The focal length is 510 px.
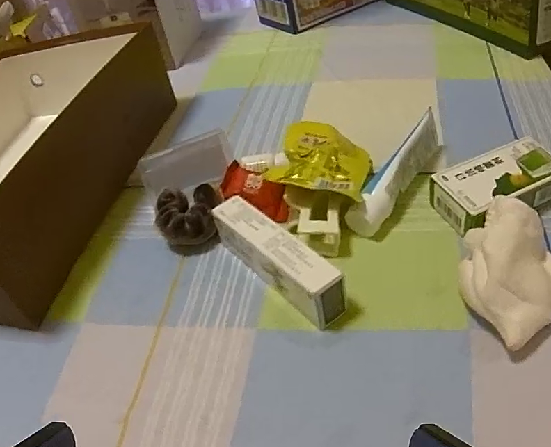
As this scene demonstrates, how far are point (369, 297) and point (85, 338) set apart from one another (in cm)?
21.8

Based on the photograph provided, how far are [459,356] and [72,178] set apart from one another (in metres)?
0.34

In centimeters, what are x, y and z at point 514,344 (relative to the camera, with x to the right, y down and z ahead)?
(15.1, 7.1, 29.4)

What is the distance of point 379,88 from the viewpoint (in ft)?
1.86

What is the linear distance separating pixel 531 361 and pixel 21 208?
38.3 centimetres

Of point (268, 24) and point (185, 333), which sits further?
point (268, 24)

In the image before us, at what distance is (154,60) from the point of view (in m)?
0.55

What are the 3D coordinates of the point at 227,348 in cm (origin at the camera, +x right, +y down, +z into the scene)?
(-3.3, 8.6, 34.9)

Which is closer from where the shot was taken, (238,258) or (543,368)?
(543,368)

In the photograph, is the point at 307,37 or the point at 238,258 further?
the point at 307,37

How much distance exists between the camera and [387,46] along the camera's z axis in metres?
0.64

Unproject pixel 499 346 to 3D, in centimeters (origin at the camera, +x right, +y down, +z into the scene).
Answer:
(14.9, 7.6, 31.3)

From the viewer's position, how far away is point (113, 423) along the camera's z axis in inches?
12.39

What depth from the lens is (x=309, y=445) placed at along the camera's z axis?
285 mm

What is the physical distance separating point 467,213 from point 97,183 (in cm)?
32.4

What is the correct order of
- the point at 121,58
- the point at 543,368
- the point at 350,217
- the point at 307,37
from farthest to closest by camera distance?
the point at 307,37 → the point at 121,58 → the point at 350,217 → the point at 543,368

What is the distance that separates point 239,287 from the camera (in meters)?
0.39

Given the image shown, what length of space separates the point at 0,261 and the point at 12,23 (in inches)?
48.19

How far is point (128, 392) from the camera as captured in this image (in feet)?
1.09

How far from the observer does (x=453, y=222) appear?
395 millimetres

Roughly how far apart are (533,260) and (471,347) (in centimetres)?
7.2

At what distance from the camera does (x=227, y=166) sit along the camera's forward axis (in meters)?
0.46

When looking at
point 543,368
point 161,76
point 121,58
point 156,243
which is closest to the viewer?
point 543,368
